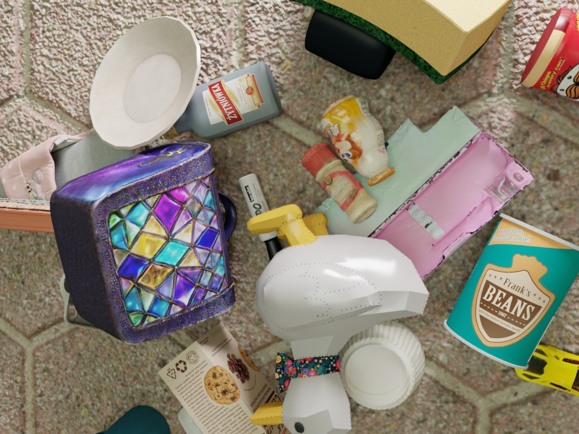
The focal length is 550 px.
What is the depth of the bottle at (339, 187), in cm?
68.2
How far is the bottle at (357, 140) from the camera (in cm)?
67.0
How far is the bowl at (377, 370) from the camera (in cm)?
68.8
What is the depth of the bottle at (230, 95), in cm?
72.5
